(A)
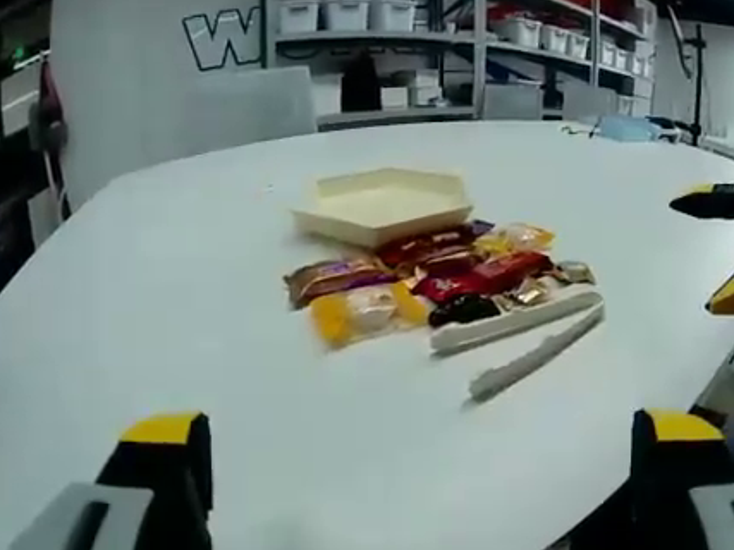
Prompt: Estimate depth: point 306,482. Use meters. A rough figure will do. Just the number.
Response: 0.15

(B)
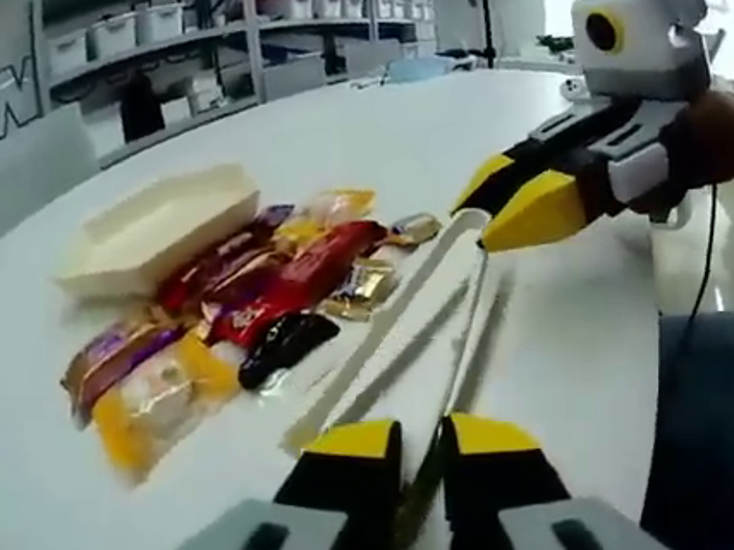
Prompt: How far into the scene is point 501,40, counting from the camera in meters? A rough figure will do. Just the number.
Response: 4.12

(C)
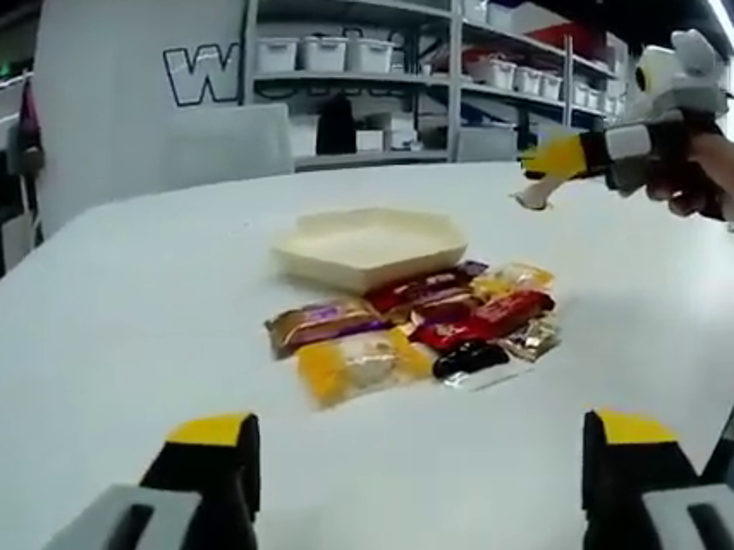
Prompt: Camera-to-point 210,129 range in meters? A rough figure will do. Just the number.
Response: 1.05

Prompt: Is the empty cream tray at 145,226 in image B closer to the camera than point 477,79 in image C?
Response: Yes

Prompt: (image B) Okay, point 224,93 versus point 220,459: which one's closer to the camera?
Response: point 220,459

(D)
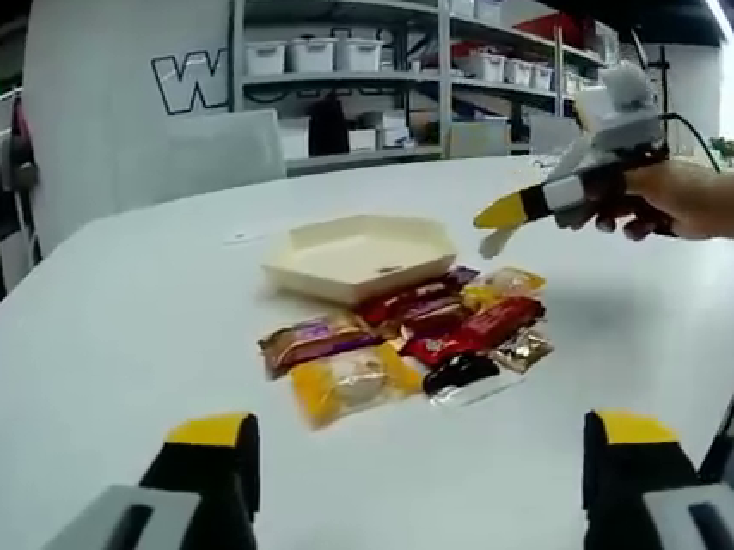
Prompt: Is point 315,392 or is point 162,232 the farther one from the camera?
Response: point 162,232

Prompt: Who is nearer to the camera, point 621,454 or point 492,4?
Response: point 621,454

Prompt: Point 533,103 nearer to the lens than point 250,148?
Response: No

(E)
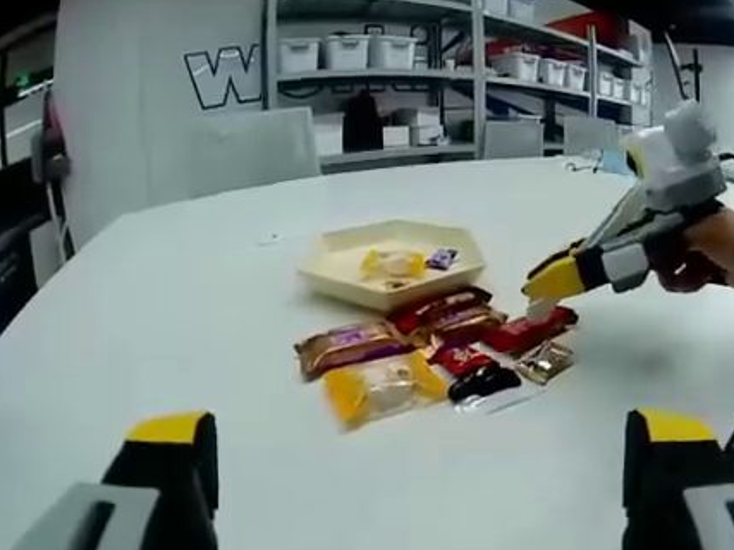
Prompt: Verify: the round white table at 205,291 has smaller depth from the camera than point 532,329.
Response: No

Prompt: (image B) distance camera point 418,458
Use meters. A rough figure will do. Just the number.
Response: 0.11

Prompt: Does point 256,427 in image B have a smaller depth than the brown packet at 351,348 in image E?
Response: Yes

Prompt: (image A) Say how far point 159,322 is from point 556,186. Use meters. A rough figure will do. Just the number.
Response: 0.58

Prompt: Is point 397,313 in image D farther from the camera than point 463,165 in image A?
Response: No

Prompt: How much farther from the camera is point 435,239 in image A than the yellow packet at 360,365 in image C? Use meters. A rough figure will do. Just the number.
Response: 0.13

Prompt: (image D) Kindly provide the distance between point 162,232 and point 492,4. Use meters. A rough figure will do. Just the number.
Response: 3.13

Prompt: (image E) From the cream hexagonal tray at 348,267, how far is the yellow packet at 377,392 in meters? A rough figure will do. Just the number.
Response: 0.22

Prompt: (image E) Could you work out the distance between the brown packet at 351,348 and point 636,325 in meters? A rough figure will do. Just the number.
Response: 0.26

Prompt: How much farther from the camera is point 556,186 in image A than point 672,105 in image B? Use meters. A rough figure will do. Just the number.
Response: 0.41

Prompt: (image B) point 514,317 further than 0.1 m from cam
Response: Yes

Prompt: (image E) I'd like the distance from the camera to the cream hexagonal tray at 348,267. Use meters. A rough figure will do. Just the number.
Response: 0.43

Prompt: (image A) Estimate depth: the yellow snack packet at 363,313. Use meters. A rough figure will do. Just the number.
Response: 0.25

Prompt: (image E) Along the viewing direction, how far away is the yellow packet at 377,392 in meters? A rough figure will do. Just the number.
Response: 0.23

